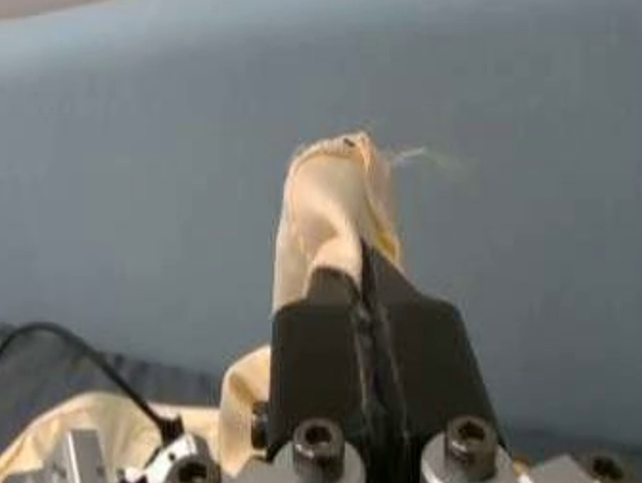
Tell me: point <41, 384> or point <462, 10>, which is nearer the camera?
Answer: Point <462, 10>.
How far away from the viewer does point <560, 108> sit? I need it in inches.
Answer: About 22.3 inches.
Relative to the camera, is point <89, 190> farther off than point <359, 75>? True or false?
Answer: True.
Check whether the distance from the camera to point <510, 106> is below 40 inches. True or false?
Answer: True.
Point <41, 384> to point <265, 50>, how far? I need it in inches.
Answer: About 20.9 inches.
